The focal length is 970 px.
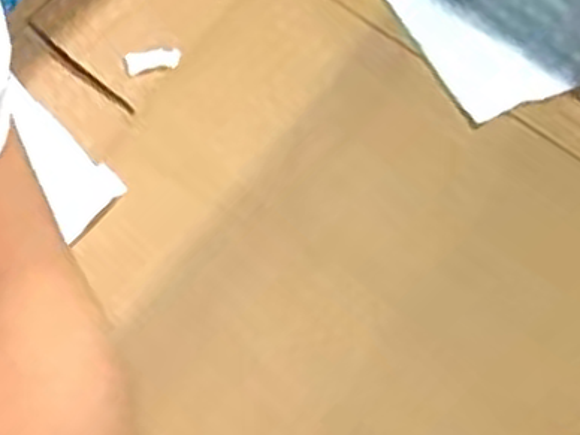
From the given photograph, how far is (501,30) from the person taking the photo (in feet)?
2.304

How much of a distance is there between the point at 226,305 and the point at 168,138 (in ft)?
0.379

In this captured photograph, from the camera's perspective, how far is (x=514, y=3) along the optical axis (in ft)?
2.300

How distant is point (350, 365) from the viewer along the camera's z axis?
61.4 centimetres

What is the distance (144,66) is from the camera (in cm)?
63.1

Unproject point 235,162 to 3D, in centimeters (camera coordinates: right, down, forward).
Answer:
(-3.7, -3.7, 64.8)

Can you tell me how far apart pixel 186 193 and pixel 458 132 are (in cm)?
18.6

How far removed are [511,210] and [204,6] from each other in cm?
23.8

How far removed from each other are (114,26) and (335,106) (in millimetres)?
159

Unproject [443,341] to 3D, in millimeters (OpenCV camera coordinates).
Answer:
(88, 73, 634)

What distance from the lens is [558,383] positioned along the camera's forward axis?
62.9 cm

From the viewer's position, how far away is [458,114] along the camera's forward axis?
679mm

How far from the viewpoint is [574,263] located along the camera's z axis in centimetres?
66.1

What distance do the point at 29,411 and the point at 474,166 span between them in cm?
46.5

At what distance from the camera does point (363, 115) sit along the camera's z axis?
0.676m

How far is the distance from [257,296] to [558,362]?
17.9 cm

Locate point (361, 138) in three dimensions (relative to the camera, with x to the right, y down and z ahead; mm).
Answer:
(44, -54, 672)

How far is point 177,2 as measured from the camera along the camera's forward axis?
25.54 inches
